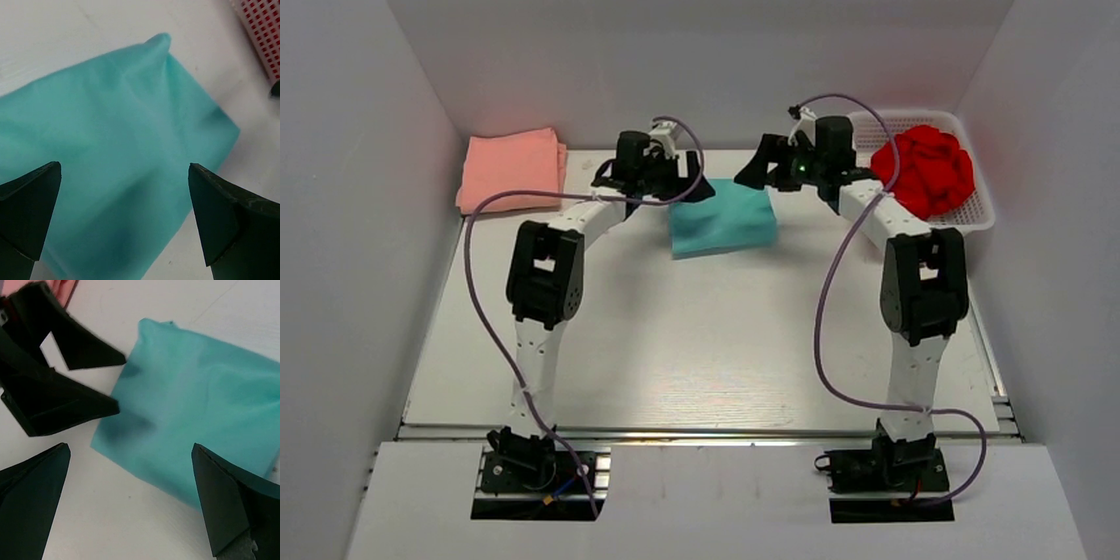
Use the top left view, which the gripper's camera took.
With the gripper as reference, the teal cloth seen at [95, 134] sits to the left.
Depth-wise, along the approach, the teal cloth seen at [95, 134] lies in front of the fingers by 70mm.
